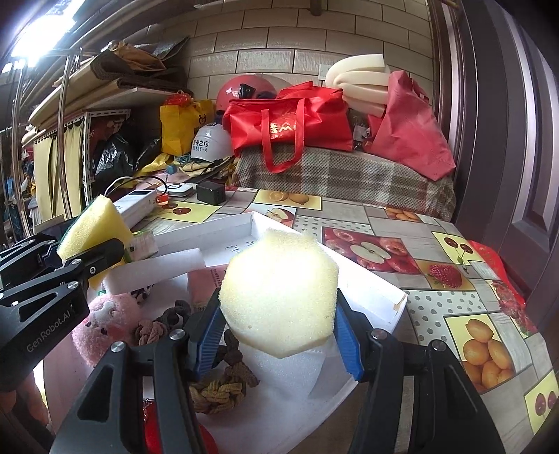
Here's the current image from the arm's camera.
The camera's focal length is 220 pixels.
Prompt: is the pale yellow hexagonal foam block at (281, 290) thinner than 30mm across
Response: no

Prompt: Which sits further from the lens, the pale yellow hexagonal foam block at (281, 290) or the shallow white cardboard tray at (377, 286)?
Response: the shallow white cardboard tray

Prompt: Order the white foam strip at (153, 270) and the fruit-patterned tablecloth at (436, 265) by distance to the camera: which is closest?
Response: the white foam strip

